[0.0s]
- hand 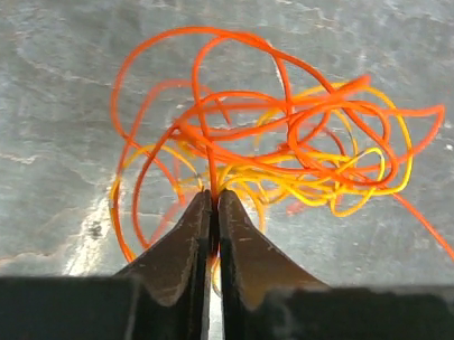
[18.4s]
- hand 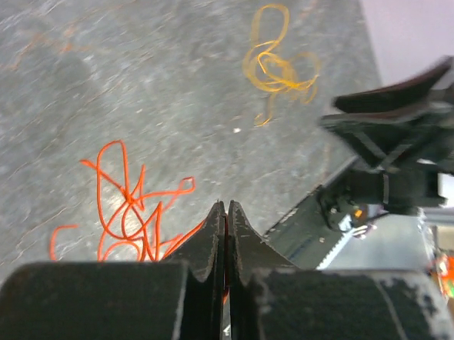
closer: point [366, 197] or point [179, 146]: point [179, 146]
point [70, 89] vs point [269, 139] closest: point [70, 89]
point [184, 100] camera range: 0.360 metres
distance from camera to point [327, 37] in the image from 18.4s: 0.555 metres
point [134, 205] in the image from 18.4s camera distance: 0.316 metres
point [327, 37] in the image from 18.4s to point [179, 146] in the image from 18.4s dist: 0.384 metres
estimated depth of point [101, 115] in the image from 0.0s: 0.274 metres
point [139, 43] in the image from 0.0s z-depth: 0.279 metres
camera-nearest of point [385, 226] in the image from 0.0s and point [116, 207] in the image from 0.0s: point [116, 207] in the image from 0.0s
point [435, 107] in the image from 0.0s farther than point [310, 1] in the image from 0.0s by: 0.100 metres
